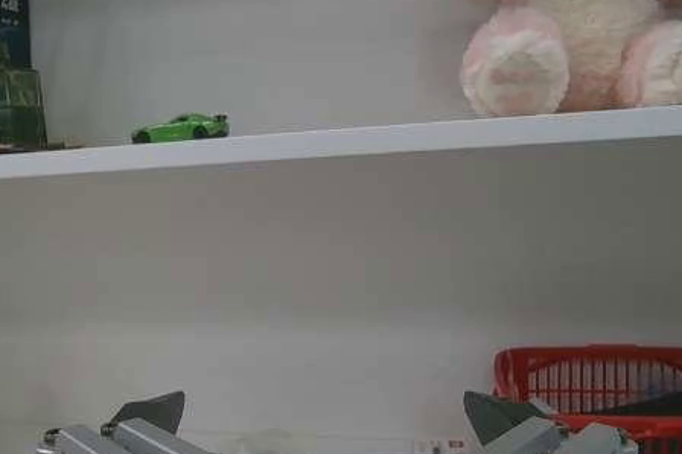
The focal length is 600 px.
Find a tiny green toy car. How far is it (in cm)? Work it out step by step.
Location: (192, 127)
Edge pixels: (136, 132), (227, 124)
Span in the image = sqrt((227 - 136)**2 + (132 - 124)**2) = 91 px
True span ~ 7.7 cm
Depth = focal length * true span / span in the image = 600 * 7.7 / 91 = 50.8 cm
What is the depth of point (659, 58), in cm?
39.1
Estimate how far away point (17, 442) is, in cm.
74.6
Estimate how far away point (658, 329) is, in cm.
61.0
